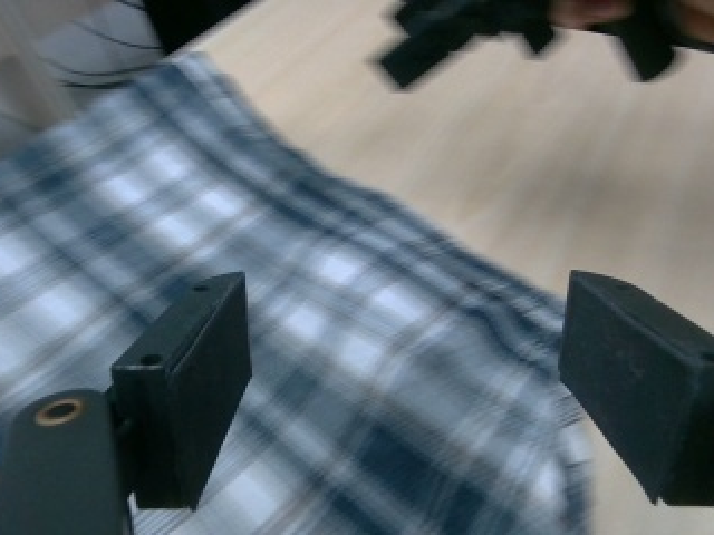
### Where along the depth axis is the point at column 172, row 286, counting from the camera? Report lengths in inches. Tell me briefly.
It's 9.4 in away.

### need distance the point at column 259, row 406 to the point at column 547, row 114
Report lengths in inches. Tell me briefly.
Straight line: 12.0 in.

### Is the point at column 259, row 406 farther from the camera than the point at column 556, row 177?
no

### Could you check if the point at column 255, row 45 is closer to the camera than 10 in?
no

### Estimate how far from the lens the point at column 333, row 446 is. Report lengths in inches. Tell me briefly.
I'd say 7.1 in.

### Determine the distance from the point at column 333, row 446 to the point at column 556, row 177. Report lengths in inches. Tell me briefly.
About 9.3 in apart.

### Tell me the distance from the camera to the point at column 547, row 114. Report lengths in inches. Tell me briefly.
14.5 in or so.

